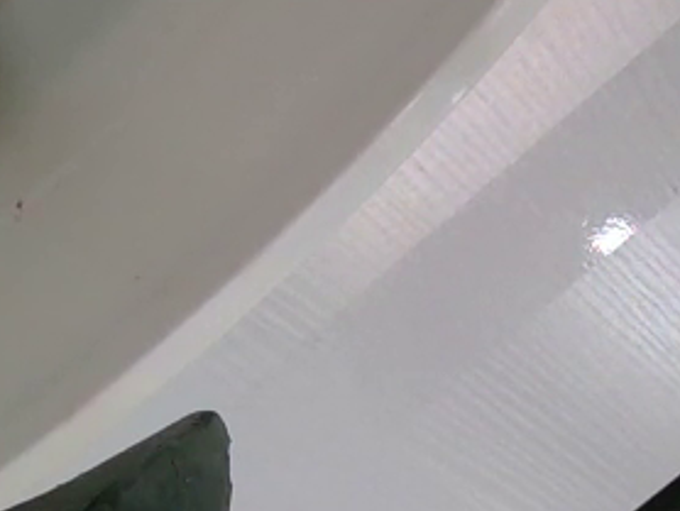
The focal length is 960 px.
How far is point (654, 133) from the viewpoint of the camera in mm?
265

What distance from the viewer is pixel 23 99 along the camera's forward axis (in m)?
0.22

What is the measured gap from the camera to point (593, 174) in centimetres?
26.8

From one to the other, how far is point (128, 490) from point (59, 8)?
0.13m

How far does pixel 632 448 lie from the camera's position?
334 millimetres

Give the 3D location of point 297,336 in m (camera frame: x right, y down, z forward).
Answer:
(-0.011, 0.023, 0.277)

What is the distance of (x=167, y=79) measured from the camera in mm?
218

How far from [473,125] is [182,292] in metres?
0.11

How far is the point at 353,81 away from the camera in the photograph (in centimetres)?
17.0

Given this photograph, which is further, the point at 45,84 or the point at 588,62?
the point at 588,62

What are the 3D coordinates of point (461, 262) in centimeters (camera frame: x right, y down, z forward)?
(3.5, 0.2, 27.5)

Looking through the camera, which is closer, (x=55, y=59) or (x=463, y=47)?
(x=463, y=47)

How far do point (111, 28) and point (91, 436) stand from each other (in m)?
0.09

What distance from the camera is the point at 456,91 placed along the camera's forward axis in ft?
0.51

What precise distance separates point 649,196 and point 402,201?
0.251 feet

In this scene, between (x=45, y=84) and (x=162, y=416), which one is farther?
(x=162, y=416)

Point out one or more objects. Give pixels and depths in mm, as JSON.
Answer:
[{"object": "tub", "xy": [270, 23], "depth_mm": 206}]

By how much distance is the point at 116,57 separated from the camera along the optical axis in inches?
8.62
